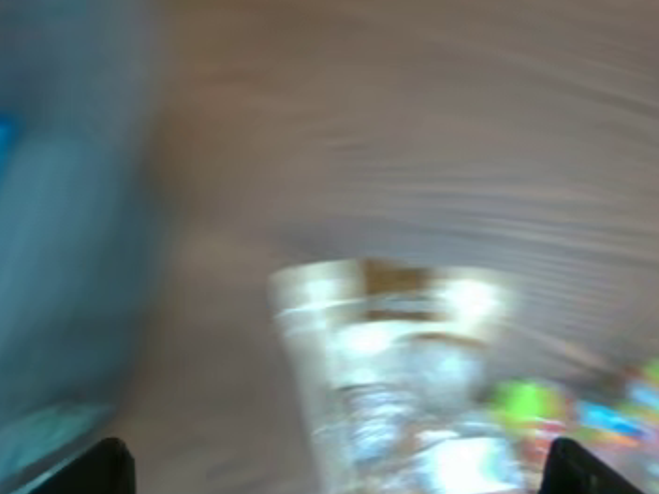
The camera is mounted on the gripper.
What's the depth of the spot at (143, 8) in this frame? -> 51 centimetres
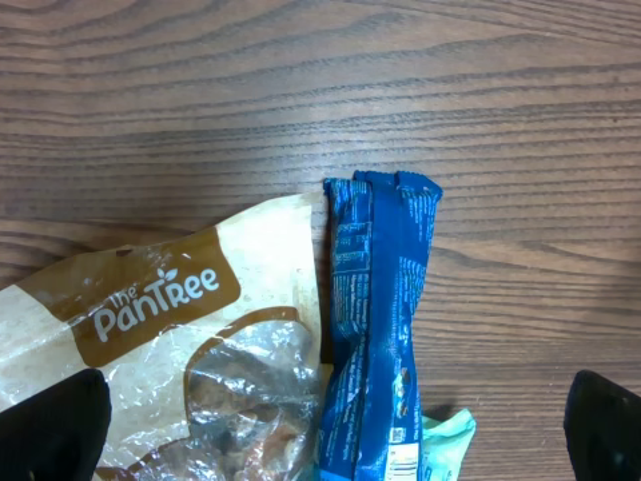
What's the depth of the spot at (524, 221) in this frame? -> 25 centimetres
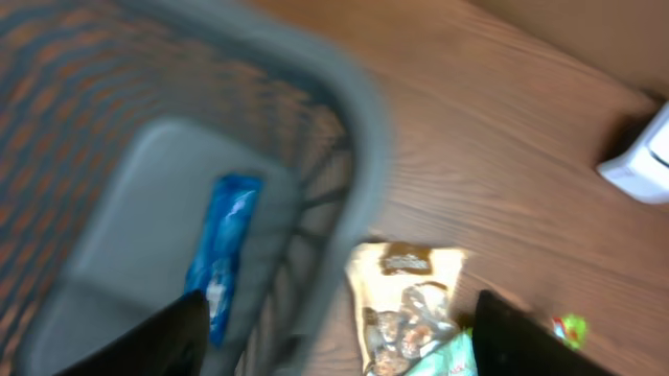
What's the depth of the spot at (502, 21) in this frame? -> 52 centimetres
